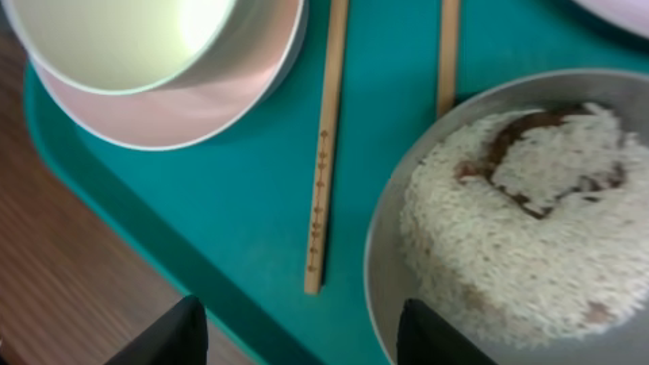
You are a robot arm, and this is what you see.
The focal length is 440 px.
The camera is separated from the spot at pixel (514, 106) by 6 inches.
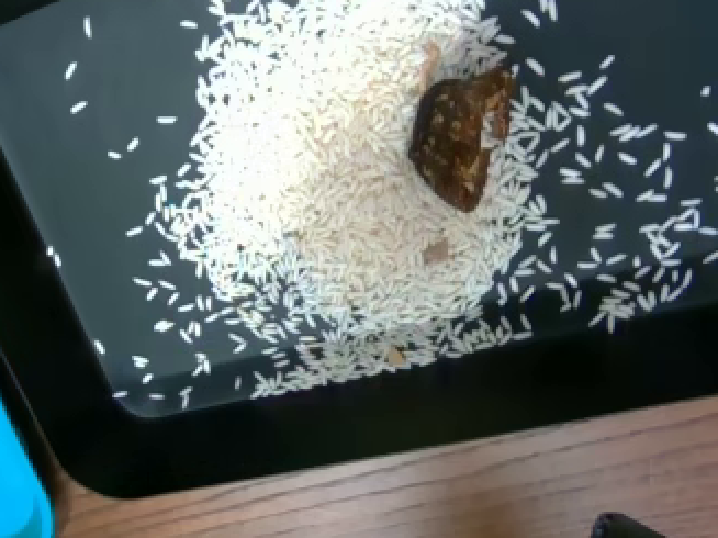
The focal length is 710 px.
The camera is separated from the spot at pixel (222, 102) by 10 inches.
